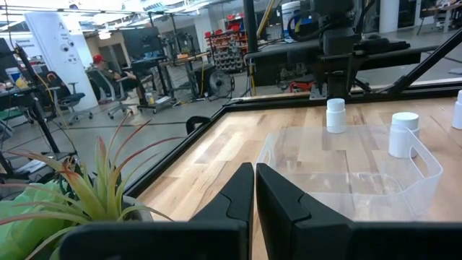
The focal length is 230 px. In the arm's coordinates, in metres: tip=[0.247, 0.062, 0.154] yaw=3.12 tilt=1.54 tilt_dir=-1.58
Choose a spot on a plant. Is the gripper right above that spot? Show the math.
Plant: pixel (97, 206)
Spot straight below the gripper: below the picture
Error right in the picture ≈ -0.100 m
Error up in the picture ≈ 0.021 m
Picture right, in the arm's axes = (cos(yaw), sin(yaw)) = (cos(3.12), sin(3.12)) = (-1.000, 0.022)
Picture up, in the arm's axes = (-sin(yaw), cos(yaw)) = (-0.022, -1.000)
Move = error right · picture right + error up · picture up = -0.100 · (-1.000, 0.022) + 0.021 · (-0.022, -1.000) = (0.100, -0.023) m
New position = tip + move = (0.247, 0.062) + (0.100, -0.023) = (0.347, 0.039) m
Length of the move = √(0.100² + (-0.023)²) = 0.103 m
Lined up (within 0.02 m)? 0.103 ≥ 0.02, so no
